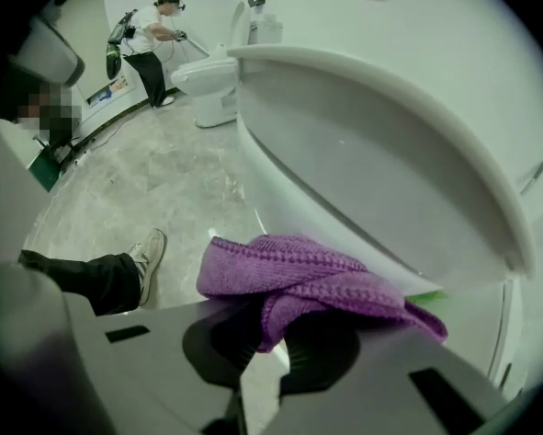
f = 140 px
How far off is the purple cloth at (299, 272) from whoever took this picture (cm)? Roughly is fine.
Roughly 8 cm from the viewpoint.
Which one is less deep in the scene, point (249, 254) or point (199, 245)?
Point (249, 254).
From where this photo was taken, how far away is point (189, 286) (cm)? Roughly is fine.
41 cm, roughly.
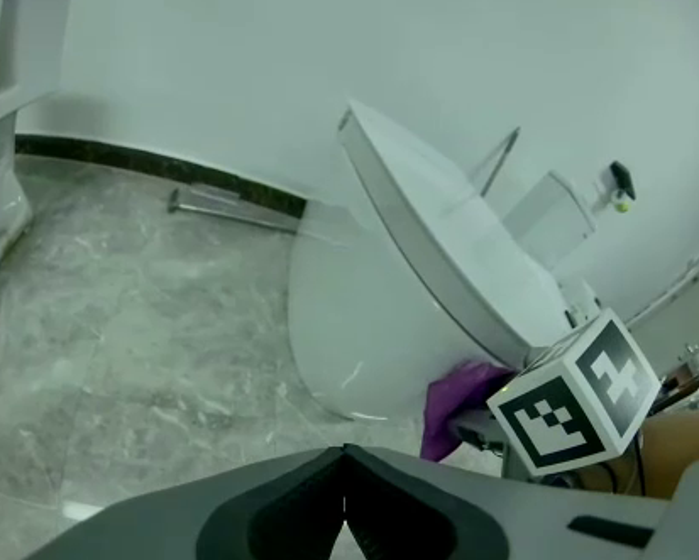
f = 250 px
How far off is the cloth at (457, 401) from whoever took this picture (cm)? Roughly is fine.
Roughly 23 cm from the viewpoint.
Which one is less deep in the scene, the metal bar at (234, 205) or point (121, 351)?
Point (121, 351).
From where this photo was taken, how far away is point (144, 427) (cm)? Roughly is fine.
35 cm, roughly.
